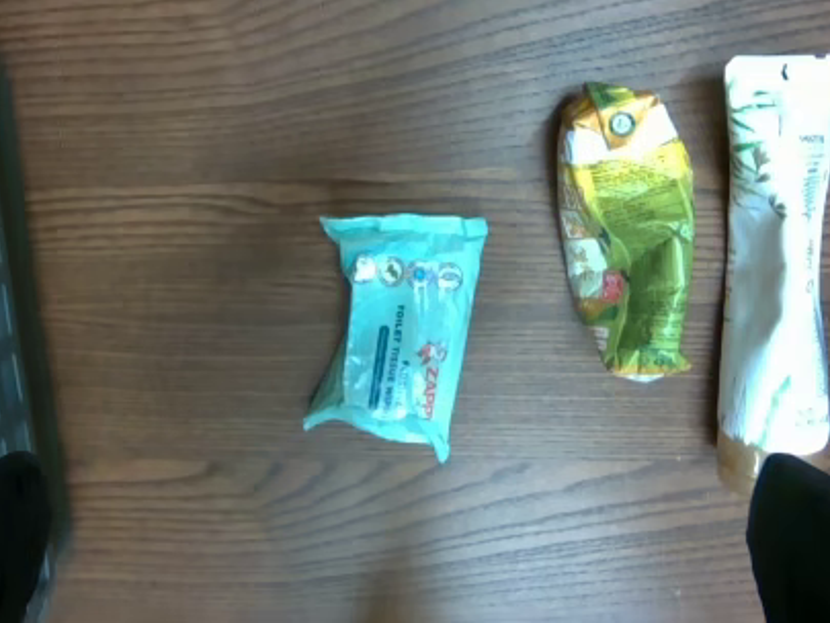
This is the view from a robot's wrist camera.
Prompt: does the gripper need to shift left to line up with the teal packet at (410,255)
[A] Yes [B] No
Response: B

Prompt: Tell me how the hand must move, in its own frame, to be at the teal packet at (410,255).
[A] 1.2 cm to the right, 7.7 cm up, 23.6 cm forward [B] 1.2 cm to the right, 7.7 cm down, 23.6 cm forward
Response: B

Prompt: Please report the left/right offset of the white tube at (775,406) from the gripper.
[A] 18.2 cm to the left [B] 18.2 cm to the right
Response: B

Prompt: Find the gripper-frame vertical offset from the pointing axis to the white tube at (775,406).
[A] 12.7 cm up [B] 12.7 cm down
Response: B

